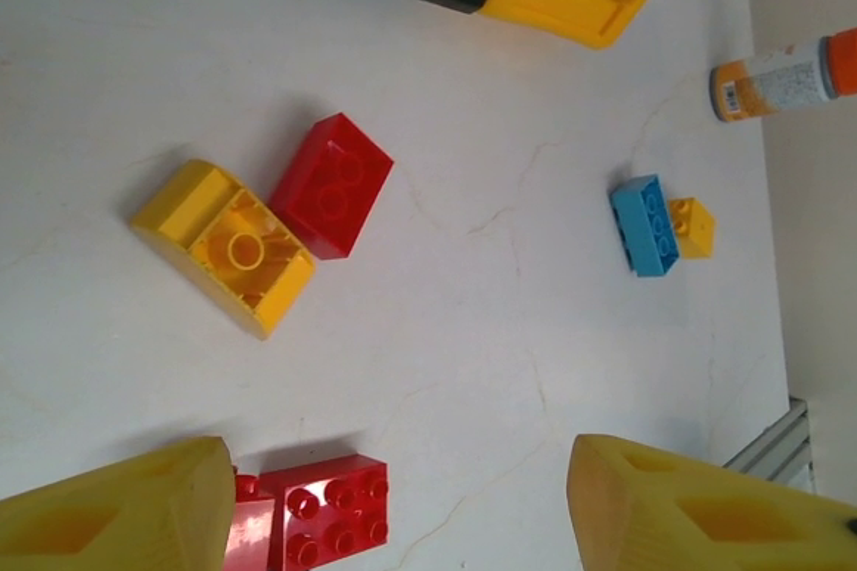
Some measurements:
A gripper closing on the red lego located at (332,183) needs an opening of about 0.036 m.
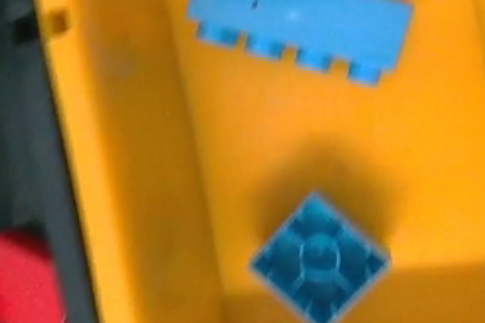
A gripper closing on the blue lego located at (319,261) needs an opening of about 0.032 m.
